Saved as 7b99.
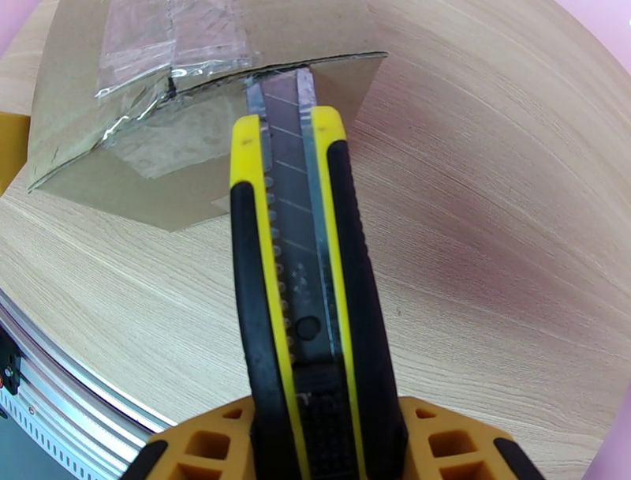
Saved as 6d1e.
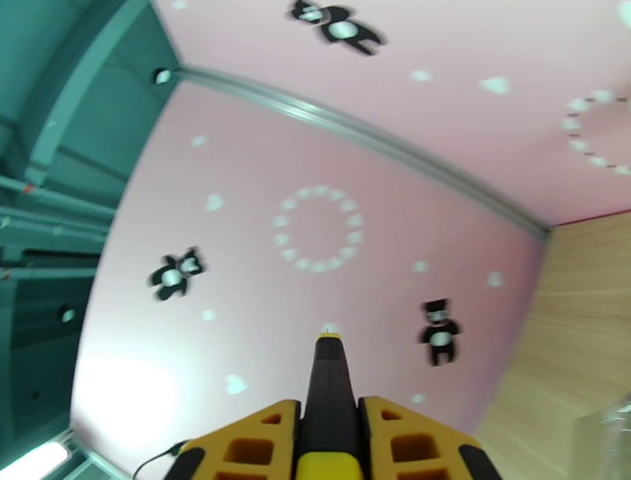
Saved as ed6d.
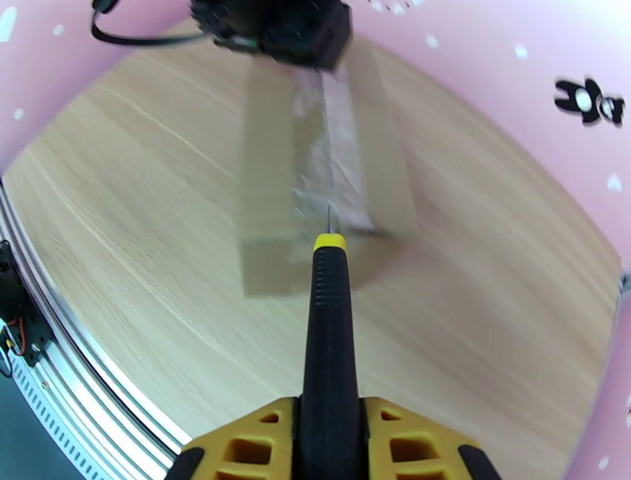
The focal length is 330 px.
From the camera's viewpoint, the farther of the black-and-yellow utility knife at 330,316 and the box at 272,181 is the box.
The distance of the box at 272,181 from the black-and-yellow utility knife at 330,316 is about 14.6 cm.
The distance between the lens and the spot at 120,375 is 30.4 cm.
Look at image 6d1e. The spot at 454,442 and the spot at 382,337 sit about 59.6 cm from each other.
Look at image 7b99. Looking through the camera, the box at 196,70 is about 7.5 cm away.
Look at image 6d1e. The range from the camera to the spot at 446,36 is 31.8 cm.
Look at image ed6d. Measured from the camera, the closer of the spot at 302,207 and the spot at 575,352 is the spot at 302,207.
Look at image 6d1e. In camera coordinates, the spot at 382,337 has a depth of 63.7 cm.
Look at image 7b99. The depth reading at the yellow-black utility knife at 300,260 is 7.4 cm.
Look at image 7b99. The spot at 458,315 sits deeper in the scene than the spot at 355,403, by 19.1 cm.
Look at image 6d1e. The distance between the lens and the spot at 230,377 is 62.0 cm.
